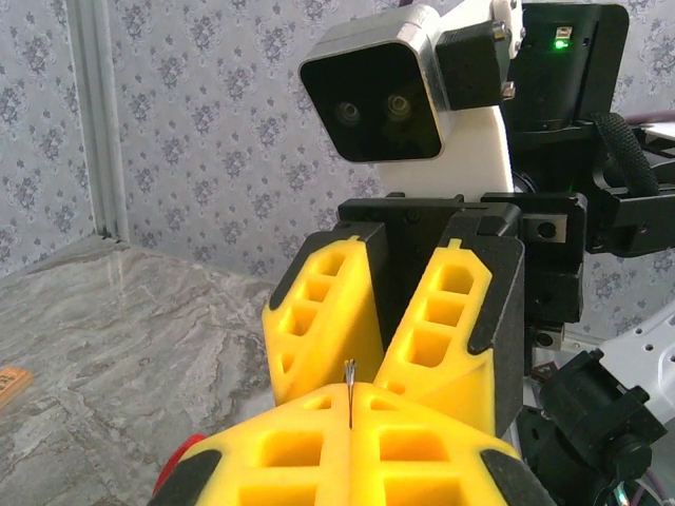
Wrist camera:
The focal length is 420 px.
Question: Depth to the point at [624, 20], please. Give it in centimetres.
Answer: 18.3

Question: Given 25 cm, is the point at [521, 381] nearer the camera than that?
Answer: Yes

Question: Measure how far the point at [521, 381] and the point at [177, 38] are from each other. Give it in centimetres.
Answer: 71.4

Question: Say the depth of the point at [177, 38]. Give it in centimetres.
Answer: 64.5

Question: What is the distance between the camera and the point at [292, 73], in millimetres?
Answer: 629

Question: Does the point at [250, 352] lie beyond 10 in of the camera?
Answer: Yes

